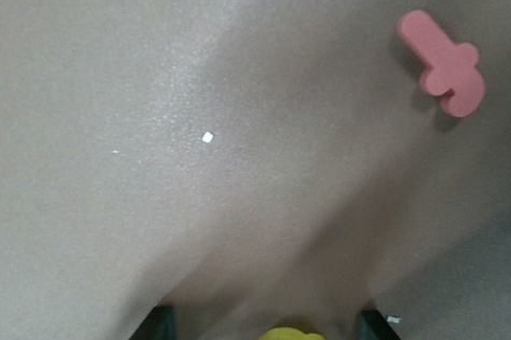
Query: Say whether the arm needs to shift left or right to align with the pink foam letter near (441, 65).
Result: right
